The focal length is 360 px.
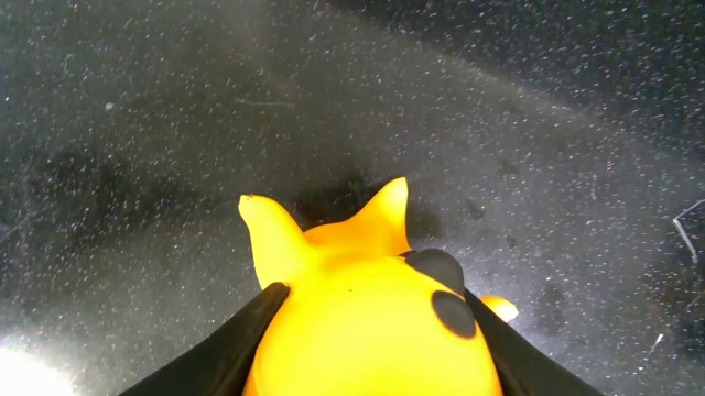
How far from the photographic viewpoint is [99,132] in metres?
0.184

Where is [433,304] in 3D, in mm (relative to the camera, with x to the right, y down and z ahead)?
(17, 21, 70)

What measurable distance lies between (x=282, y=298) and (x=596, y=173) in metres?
0.173

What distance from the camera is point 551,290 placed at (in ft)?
0.587

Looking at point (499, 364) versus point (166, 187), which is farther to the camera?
point (166, 187)

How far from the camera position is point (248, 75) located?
0.183m

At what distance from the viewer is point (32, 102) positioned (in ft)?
0.607

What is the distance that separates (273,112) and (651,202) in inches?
7.73

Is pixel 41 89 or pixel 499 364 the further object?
pixel 41 89

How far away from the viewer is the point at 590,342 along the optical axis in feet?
0.586

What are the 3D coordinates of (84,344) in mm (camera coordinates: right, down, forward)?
(-134, 75, 181)

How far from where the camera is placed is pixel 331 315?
7.0 cm

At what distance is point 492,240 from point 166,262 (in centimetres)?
16.7

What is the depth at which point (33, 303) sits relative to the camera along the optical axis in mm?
183

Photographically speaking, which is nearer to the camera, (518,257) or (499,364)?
(499,364)

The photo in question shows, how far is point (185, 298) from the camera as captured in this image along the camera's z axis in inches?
7.16

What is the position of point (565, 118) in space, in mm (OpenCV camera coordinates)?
(112, -41, 180)

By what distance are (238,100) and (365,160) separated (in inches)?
2.83

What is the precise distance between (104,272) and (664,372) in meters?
0.289

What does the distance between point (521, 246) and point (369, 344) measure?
0.467 feet

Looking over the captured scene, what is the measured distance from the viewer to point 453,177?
0.594 ft
